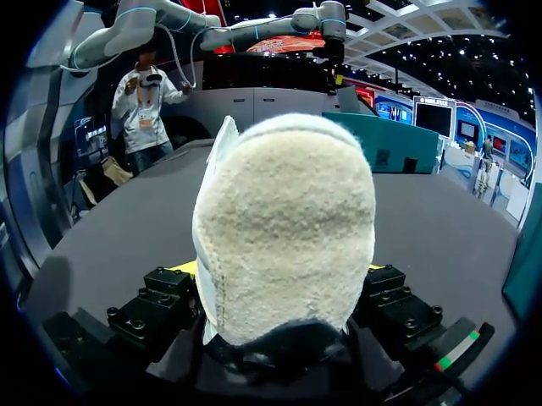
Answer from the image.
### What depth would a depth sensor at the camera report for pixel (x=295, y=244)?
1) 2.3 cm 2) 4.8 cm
2)

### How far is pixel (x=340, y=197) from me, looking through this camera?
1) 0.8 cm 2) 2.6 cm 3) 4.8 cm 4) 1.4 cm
3)

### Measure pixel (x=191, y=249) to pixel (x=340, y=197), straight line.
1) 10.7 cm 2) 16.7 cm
2)

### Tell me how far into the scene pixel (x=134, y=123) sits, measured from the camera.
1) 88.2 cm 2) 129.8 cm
1)

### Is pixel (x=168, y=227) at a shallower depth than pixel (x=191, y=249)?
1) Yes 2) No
2)

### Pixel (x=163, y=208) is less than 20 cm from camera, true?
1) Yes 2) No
2)

